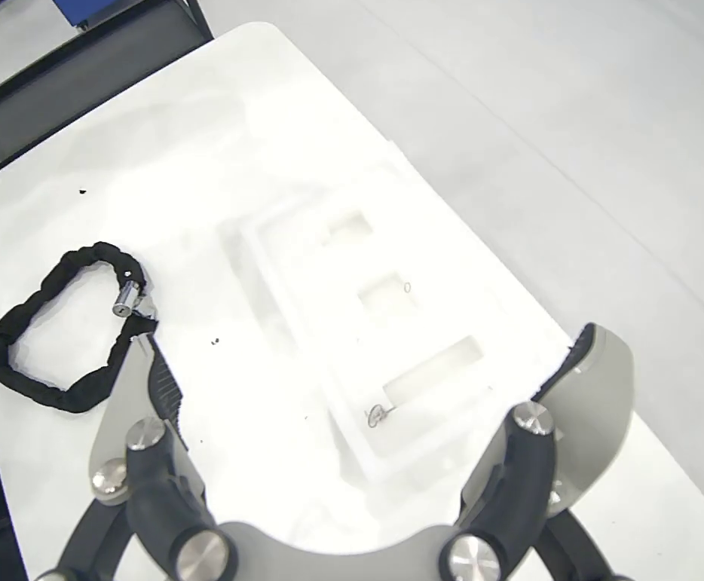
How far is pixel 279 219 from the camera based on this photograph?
0.396m

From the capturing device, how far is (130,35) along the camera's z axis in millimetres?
975

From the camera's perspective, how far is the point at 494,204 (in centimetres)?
104.0

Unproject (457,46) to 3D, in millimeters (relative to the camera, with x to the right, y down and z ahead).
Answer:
(375, -879, 1295)

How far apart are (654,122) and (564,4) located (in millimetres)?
618

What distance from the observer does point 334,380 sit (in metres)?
0.328

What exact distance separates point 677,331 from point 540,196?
50.2 cm

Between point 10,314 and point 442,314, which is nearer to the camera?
point 442,314

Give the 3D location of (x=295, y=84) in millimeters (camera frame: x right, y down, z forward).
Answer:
(-82, -292, 513)

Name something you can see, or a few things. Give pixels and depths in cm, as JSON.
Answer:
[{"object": "key", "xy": [378, 413], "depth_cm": 31.4}]

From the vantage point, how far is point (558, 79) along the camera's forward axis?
118.6cm

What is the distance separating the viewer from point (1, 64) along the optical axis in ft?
5.793

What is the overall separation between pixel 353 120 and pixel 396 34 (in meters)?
1.165

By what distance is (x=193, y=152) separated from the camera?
1.638 ft

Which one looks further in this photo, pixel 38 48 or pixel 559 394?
pixel 38 48

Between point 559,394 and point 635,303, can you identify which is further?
point 635,303

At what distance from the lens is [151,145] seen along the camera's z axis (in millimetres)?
516

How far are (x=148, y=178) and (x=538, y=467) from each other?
0.564 meters
